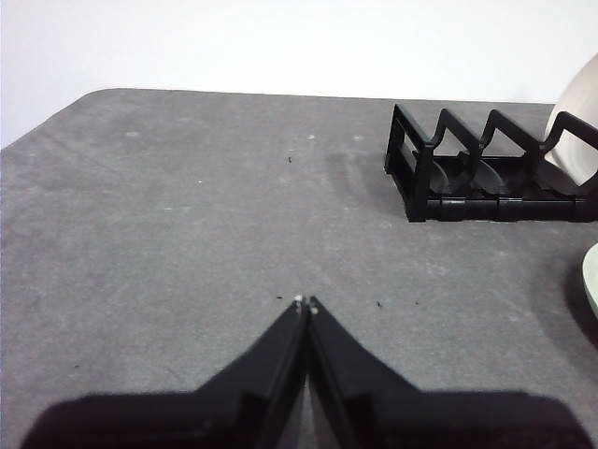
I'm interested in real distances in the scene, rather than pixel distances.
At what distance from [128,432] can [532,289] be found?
341mm

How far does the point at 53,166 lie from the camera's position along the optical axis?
47.2cm

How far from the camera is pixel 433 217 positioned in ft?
1.353

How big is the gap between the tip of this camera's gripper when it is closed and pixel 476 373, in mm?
177

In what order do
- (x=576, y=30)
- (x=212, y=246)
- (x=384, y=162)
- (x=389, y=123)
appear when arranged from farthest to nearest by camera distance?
(x=576, y=30) → (x=389, y=123) → (x=384, y=162) → (x=212, y=246)

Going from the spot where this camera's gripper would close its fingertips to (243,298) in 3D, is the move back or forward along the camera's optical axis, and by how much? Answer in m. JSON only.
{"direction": "forward", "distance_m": 0.174}

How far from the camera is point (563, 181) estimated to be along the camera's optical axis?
43.2 centimetres

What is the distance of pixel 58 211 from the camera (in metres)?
0.394

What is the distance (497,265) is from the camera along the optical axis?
0.355m

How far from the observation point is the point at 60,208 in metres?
0.399

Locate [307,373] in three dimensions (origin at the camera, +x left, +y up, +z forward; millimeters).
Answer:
(-1, -41, 117)

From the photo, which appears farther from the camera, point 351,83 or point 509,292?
point 351,83

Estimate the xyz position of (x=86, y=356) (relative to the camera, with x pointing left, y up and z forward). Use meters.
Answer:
(0.133, -0.080, 0.258)

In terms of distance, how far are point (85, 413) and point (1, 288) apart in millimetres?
314

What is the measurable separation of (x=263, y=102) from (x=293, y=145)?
0.188m

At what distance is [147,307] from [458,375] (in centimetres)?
20.8

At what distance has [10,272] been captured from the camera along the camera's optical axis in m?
0.319

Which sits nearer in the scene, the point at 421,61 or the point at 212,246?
the point at 212,246

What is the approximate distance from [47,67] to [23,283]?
1.821 ft

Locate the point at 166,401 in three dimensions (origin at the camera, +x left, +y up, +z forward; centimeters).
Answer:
(1.8, -2.3, 5.6)

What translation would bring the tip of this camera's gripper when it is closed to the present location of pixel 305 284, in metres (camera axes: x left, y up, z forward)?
(0.001, -0.019, 0.190)

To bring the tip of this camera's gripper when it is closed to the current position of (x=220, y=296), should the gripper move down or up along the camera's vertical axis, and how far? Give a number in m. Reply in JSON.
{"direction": "down", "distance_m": 0.025}

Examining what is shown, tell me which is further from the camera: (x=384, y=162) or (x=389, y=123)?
(x=389, y=123)

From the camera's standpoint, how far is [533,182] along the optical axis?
0.448 metres

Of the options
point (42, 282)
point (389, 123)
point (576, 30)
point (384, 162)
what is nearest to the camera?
point (42, 282)

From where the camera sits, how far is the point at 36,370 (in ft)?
0.814

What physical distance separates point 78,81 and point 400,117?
57.1cm
